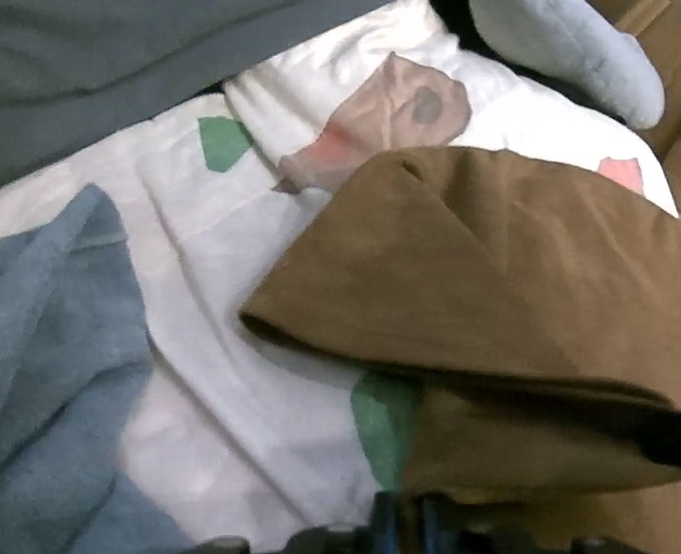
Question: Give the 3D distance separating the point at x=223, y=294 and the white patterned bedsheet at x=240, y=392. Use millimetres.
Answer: 47 millimetres

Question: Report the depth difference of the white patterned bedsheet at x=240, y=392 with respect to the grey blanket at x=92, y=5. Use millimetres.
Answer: -52 millimetres

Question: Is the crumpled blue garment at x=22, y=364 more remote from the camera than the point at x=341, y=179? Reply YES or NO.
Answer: NO

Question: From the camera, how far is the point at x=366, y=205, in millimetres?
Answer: 210 millimetres

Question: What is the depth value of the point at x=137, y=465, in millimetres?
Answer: 143 millimetres

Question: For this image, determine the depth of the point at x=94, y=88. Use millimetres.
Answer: 250 millimetres

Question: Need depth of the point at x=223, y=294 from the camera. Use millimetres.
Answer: 200 millimetres

